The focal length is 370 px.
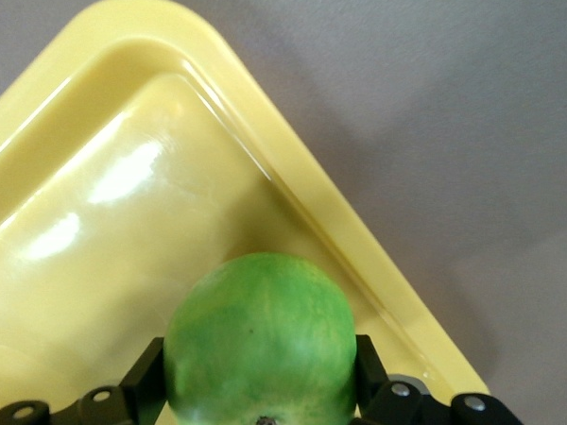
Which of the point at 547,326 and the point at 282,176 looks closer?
the point at 282,176

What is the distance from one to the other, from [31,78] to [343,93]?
0.118m

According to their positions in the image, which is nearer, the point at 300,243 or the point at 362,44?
the point at 362,44

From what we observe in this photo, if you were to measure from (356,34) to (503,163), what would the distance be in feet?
0.291

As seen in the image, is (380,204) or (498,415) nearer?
(498,415)

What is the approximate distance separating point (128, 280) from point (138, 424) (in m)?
0.089

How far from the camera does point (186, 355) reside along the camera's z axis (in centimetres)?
12.5

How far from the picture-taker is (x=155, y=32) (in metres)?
0.122

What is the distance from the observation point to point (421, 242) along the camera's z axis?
18.2 cm

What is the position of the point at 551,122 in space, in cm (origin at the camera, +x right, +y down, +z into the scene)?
(11.8, -4.0, 15.8)

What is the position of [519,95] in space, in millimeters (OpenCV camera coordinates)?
(101, -50, 155)

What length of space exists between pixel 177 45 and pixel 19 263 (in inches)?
5.75

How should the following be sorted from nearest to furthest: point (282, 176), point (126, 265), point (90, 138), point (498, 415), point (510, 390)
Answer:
point (498, 415)
point (282, 176)
point (90, 138)
point (126, 265)
point (510, 390)

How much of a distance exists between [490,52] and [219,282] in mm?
144

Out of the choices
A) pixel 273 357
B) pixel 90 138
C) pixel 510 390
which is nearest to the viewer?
pixel 273 357

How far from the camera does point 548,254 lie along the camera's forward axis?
182 mm

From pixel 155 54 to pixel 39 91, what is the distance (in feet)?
0.142

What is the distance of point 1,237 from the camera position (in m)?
0.183

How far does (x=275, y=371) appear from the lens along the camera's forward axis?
117 mm

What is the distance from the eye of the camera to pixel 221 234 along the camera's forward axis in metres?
0.177

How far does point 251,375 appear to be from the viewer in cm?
11.7

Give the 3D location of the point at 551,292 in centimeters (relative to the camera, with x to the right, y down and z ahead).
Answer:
(14.1, 4.2, 19.0)

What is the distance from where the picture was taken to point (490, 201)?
173mm
